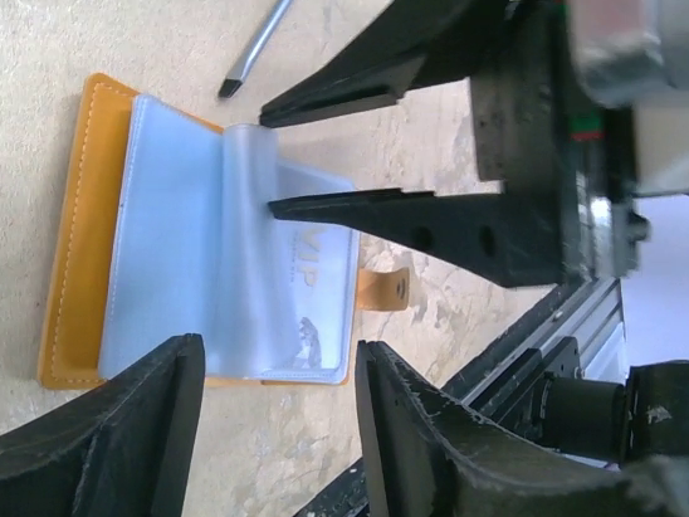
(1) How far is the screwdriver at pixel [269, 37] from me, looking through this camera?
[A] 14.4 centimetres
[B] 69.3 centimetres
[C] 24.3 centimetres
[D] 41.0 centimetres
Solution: [C]
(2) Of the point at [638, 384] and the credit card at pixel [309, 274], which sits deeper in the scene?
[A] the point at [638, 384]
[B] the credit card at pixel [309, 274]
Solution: [A]
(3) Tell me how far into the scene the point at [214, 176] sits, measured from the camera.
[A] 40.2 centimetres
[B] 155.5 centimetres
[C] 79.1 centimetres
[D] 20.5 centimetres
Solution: [D]
